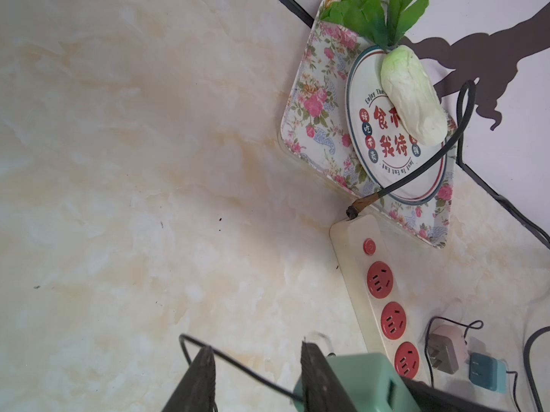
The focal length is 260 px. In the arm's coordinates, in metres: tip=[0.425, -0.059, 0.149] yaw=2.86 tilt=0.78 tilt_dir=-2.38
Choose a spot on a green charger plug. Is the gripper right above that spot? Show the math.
Green charger plug: pixel (385, 404)
Where the gripper would land: (183, 313)
Error right in the picture ≈ 0.047 m
Error up in the picture ≈ -0.016 m
Picture right, in the arm's axes = (cos(yaw), sin(yaw)) = (cos(2.86), sin(2.86)) = (-0.961, 0.278)
Picture up, in the arm's axes = (-sin(yaw), cos(yaw)) = (-0.278, -0.961)
Move = error right × picture right + error up × picture up = 0.047 × (-0.961, 0.278) + (-0.016) × (-0.278, -0.961) = (-0.041, 0.028) m
New position = tip + move = (0.425, -0.059) + (-0.041, 0.028) = (0.384, -0.031) m
Distance to move = √((-0.041)² + 0.028²) = 0.050 m
Lined up (within 0.02 m)? 0.050 ≥ 0.02, so no
